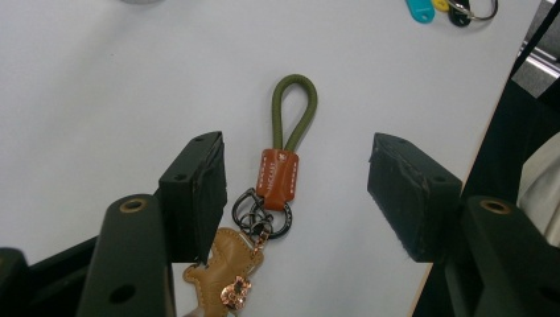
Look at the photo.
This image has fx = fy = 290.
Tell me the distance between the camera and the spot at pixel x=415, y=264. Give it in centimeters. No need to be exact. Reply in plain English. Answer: Along the camera's viewing axis, the spot at pixel x=415, y=264 is 19cm out.
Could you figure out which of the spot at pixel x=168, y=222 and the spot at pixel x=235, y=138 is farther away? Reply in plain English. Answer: In terms of distance to the camera, between the spot at pixel x=168, y=222 and the spot at pixel x=235, y=138 the larger belongs to the spot at pixel x=235, y=138.
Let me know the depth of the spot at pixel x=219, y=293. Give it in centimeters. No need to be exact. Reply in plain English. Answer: Measured from the camera, the spot at pixel x=219, y=293 is 17cm away.
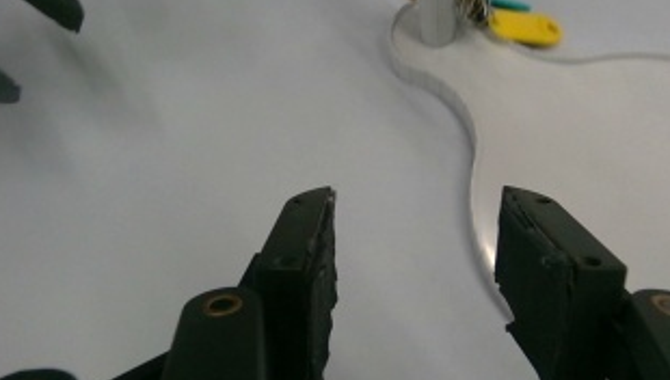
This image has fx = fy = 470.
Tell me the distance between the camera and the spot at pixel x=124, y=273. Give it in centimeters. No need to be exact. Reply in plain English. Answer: Along the camera's viewing axis, the spot at pixel x=124, y=273 is 27cm out.
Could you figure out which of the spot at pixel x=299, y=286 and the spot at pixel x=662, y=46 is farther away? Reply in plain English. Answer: In terms of distance to the camera, between the spot at pixel x=299, y=286 and the spot at pixel x=662, y=46 the larger belongs to the spot at pixel x=662, y=46.
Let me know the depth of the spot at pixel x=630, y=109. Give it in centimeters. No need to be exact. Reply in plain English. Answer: Measured from the camera, the spot at pixel x=630, y=109 is 23cm away.
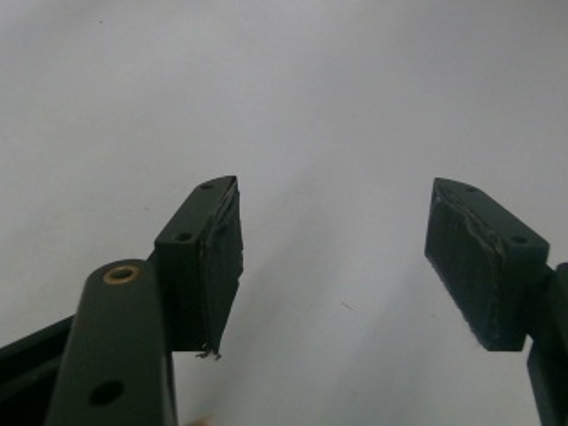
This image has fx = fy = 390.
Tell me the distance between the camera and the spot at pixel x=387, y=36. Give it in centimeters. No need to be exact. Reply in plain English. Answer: Along the camera's viewing axis, the spot at pixel x=387, y=36 is 20cm out.
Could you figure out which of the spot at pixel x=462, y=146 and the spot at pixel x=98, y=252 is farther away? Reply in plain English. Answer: In terms of distance to the camera, between the spot at pixel x=462, y=146 and the spot at pixel x=98, y=252 the larger belongs to the spot at pixel x=462, y=146.
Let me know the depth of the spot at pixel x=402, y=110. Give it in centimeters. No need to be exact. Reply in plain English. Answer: Measured from the camera, the spot at pixel x=402, y=110 is 18cm away.
